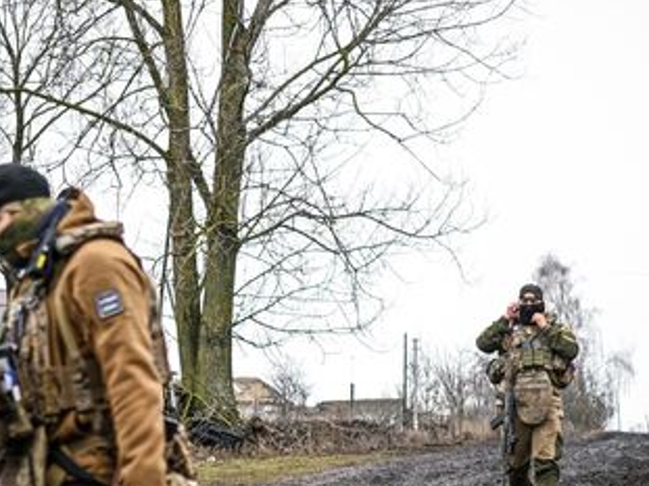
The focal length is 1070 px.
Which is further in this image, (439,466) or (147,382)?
(439,466)

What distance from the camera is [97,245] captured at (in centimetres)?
331

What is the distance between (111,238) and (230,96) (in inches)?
530

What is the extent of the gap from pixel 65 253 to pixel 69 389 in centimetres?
43

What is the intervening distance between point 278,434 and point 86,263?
20.4m

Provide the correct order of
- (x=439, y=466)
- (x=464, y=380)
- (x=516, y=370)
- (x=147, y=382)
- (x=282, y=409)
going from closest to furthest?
(x=147, y=382), (x=516, y=370), (x=439, y=466), (x=282, y=409), (x=464, y=380)

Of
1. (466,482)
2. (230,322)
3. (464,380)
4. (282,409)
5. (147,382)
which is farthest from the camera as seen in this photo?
(464,380)

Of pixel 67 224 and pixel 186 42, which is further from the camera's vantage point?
pixel 186 42

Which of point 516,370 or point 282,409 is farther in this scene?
point 282,409

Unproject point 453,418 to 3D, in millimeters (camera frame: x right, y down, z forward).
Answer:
(4717, 6427, 39464)

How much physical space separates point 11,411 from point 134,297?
1.68 feet

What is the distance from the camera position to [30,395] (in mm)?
3245

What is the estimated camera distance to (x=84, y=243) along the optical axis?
3.32m

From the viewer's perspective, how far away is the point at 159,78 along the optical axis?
57.4 ft

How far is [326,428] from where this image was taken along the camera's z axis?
25.2 meters

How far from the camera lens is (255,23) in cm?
1732

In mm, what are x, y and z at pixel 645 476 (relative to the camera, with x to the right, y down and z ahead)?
(4077, 2983, 13892)

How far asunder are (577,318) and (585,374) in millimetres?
7527

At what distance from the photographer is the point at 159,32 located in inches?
763

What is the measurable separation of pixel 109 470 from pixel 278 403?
83.0 feet

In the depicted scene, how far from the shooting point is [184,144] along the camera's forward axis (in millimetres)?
17951

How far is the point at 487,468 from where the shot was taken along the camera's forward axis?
52.4ft

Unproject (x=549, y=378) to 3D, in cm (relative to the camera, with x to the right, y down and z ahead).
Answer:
(191, 116, 924)
